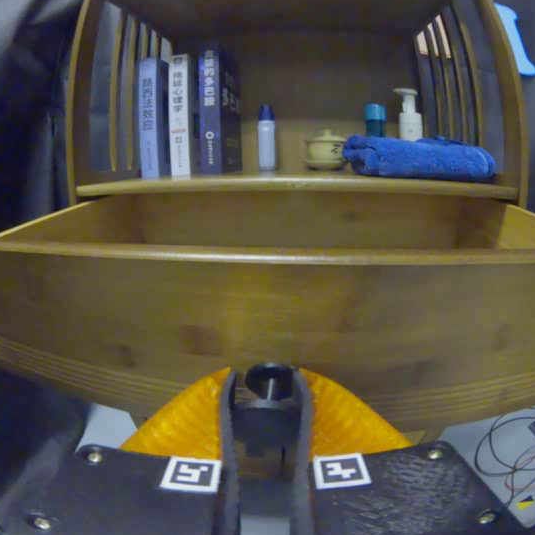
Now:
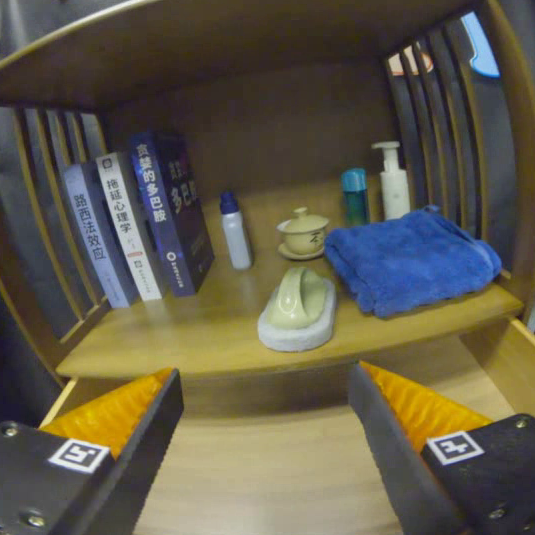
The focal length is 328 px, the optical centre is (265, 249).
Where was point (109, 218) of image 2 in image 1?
[166, 100]
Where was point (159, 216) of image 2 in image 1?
[209, 101]
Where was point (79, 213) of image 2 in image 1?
[143, 92]
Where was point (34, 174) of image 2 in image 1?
[121, 54]
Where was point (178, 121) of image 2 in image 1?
[238, 56]
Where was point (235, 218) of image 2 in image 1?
[269, 124]
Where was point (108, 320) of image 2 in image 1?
[137, 180]
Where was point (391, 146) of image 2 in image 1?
[410, 92]
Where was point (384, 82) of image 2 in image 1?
[411, 54]
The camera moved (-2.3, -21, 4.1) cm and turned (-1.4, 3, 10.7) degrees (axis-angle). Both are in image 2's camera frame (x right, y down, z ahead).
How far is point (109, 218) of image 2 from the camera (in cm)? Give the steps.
In image 1: (166, 100)
Lens distortion: too large to triangulate
Depth by eye ≈ 43.5 cm
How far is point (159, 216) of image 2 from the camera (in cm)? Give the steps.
In image 1: (209, 101)
Lens distortion: too large to triangulate
Depth by eye ≈ 42.8 cm
